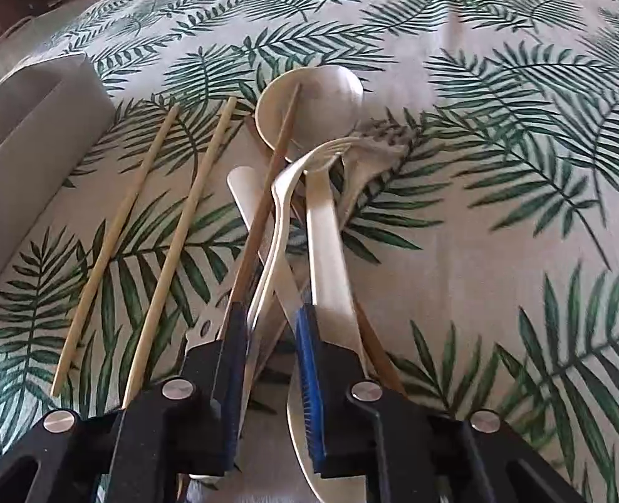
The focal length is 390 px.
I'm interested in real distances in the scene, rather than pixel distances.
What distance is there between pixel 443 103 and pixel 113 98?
0.837ft

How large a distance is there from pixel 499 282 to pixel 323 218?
0.248 feet

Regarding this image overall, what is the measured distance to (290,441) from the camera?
120 millimetres

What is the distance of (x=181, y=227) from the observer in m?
0.178

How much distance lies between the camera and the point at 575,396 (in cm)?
11.0

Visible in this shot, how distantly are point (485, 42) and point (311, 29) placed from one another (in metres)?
0.145

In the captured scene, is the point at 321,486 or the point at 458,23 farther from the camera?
the point at 458,23

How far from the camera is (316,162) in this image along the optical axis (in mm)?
162

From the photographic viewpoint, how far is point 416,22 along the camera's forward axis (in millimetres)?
275

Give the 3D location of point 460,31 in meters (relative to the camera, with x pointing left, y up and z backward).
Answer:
(-0.127, 0.174, -0.259)

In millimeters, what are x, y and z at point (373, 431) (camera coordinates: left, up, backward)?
(-14, -37, -73)

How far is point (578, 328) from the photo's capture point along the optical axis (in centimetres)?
12.4

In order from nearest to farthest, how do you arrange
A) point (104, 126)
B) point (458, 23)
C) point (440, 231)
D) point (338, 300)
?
1. point (338, 300)
2. point (440, 231)
3. point (104, 126)
4. point (458, 23)

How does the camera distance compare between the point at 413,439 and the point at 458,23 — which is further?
the point at 458,23

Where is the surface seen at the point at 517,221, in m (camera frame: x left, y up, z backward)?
(-0.094, 0.012, -0.156)

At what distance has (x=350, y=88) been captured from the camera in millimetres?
184

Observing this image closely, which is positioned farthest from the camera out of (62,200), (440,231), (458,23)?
(458,23)

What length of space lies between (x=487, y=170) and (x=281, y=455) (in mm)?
156

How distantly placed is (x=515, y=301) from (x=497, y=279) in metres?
0.012

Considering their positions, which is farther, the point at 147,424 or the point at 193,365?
the point at 193,365

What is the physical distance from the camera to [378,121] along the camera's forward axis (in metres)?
0.202

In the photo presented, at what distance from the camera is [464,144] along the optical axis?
0.186 m

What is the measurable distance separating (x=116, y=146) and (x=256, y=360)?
7.27 inches
